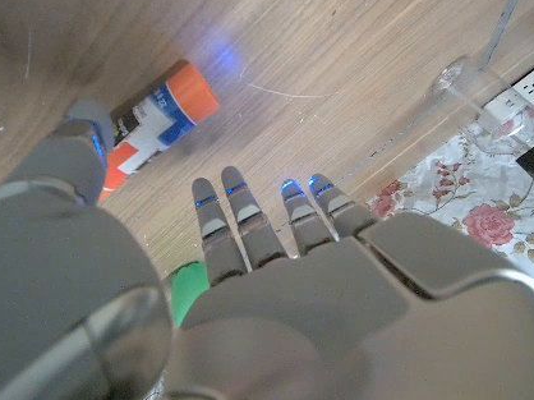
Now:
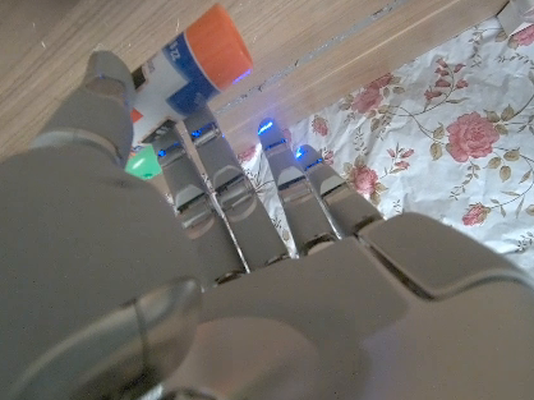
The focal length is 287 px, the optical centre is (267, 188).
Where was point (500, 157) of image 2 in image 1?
[522, 242]
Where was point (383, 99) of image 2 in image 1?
[397, 203]
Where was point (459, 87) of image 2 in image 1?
[462, 183]
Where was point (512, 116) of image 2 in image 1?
[520, 202]
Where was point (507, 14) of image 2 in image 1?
[484, 121]
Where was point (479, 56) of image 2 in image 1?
[472, 155]
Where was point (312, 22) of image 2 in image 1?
[324, 175]
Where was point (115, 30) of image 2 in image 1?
[191, 223]
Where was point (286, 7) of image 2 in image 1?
[304, 174]
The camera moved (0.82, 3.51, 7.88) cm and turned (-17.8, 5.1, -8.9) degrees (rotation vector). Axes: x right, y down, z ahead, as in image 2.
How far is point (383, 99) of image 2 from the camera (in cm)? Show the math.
Match in image 1: (397, 203)
Lens distortion: small, but non-square pixels can throw off triangulation
Estimated depth ≈ 58.0 cm
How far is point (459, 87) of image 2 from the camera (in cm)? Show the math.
Match in image 1: (462, 183)
Lens distortion: small, but non-square pixels can throw off triangulation
Estimated depth ≈ 53.4 cm
